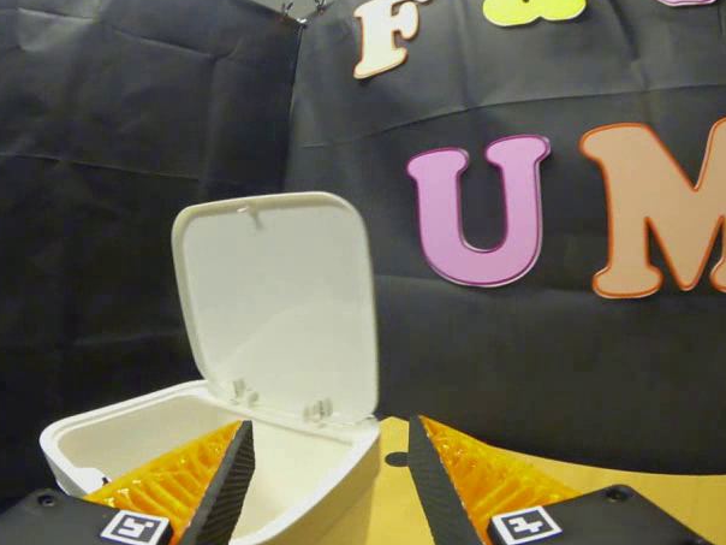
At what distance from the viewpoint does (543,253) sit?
0.647 m

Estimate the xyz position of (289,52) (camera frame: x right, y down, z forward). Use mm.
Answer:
(-236, -885, 1184)

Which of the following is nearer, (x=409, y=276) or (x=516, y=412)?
(x=516, y=412)

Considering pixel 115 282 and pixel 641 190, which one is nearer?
pixel 641 190

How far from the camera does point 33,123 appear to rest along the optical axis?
618 mm

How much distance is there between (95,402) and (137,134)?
0.764m

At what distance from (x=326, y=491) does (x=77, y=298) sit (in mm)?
846

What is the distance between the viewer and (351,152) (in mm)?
994

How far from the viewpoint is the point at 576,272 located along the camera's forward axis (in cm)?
60.5

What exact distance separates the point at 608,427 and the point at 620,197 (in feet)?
1.421

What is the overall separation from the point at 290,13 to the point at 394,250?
114.2 centimetres

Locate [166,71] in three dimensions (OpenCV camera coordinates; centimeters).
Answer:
(-51.0, -62.6, 84.5)

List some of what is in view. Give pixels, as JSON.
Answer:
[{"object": "wooden desktop", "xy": [706, 501]}]

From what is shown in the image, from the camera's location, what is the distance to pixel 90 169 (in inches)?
28.73

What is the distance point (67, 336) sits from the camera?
723mm

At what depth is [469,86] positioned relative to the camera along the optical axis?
29.36 inches

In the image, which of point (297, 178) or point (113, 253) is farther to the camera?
point (297, 178)

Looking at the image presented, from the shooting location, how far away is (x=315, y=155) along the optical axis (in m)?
1.099
